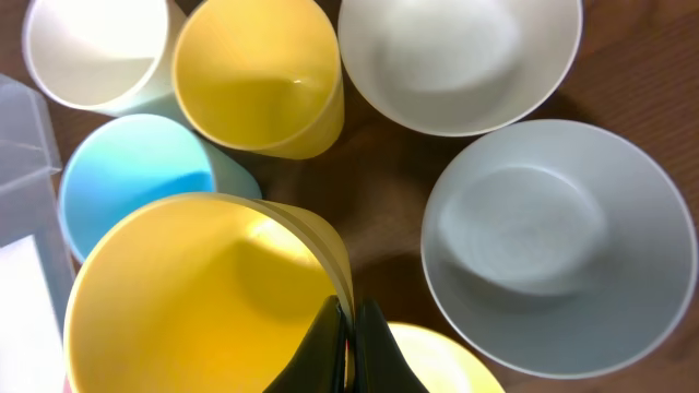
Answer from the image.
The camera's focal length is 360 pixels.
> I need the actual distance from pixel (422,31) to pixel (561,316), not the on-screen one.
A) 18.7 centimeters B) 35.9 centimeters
A
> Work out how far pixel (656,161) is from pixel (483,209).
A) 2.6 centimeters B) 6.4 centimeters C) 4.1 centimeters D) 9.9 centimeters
D
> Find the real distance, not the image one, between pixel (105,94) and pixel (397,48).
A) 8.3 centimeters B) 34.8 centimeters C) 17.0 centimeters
C
